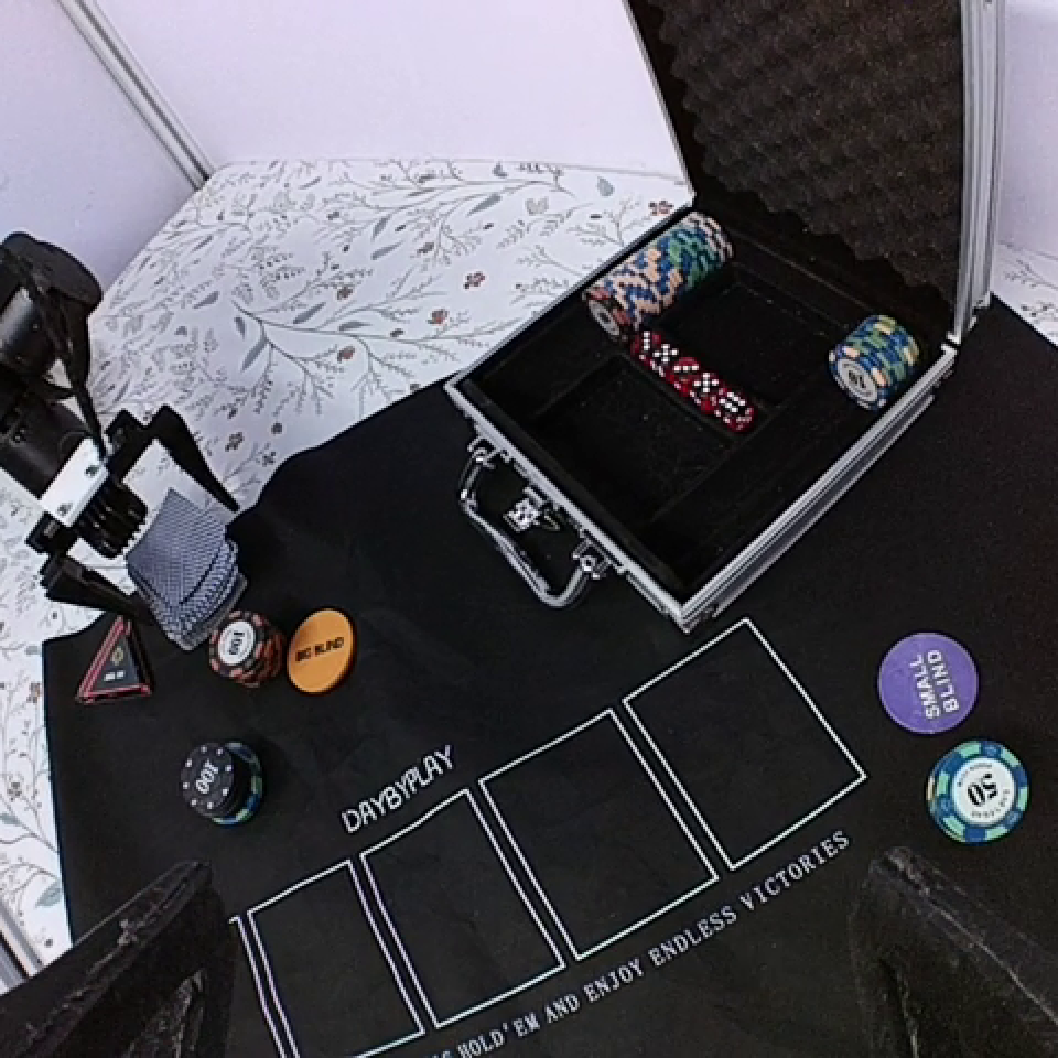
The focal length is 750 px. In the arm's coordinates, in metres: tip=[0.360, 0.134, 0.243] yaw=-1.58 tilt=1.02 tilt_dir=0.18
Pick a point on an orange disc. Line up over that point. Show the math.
Orange disc: at (320, 649)
Going straight down, the gripper lands at: (703, 919)
Error right in the picture ≈ -0.193 m
Error up in the picture ≈ 0.148 m
Picture right, in the arm's axes = (cos(yaw), sin(yaw)) = (cos(-1.58), sin(-1.58)) = (-0.009, -1.000)
Picture up, in the arm's axes = (-sin(yaw), cos(yaw)) = (1.000, -0.009)
Move = error right × picture right + error up × picture up = -0.193 × (-0.009, -1.000) + 0.148 × (1.000, -0.009) = (0.150, 0.192) m
Goal = tip + move = (0.360, 0.134) + (0.150, 0.192) = (0.510, 0.326) m
Length of the move = √(0.150² + 0.192²) = 0.244 m
Lined up to begin with (within 0.02 m)? 0.244 ≥ 0.02, so no
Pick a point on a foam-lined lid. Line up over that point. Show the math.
Foam-lined lid: at (816, 111)
Going straight down, the gripper lands at: (703, 919)
Error right in the picture ≈ 0.116 m
Error up in the picture ≈ 0.317 m
Picture right, in the arm's axes = (cos(yaw), sin(yaw)) = (cos(-1.58), sin(-1.58)) = (-0.009, -1.000)
Picture up, in the arm's axes = (-sin(yaw), cos(yaw)) = (1.000, -0.009)
Move = error right × picture right + error up × picture up = 0.116 × (-0.009, -1.000) + 0.317 × (1.000, -0.009) = (0.316, -0.119) m
Goal = tip + move = (0.360, 0.134) + (0.316, -0.119) = (0.676, 0.015) m
Length of the move = √(0.316² + (-0.119)²) = 0.338 m
Lined up to begin with (within 0.02 m)? 0.338 ≥ 0.02, so no
